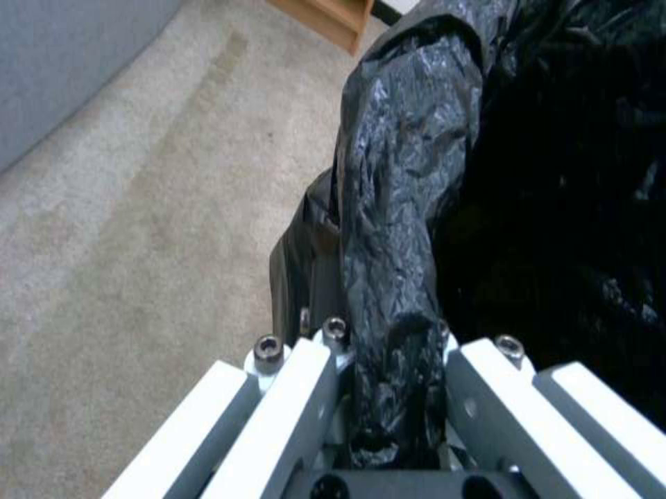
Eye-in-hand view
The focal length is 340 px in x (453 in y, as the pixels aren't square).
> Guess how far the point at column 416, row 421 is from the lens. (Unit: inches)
3.5 in
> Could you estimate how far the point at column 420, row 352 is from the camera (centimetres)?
9.0 cm
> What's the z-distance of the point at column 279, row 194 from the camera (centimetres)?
64.5 cm
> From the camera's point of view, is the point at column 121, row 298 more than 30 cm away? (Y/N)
Y
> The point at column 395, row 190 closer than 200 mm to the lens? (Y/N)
Y
